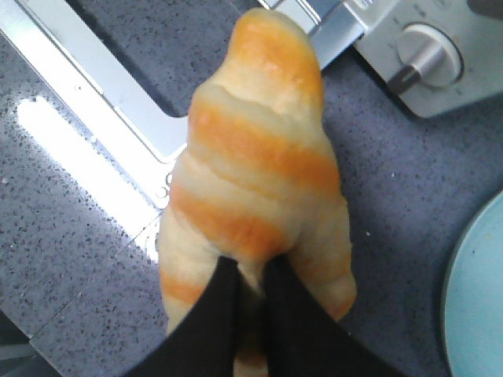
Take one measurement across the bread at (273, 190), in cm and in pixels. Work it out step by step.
Real size ≈ 5.6 cm
Edges: (170, 201), (339, 184)
Size in pixels = √((339 - 170)² + (201 - 184)²) = 170 px
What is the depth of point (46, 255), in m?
0.244
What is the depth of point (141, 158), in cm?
22.7
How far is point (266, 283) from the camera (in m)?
0.100
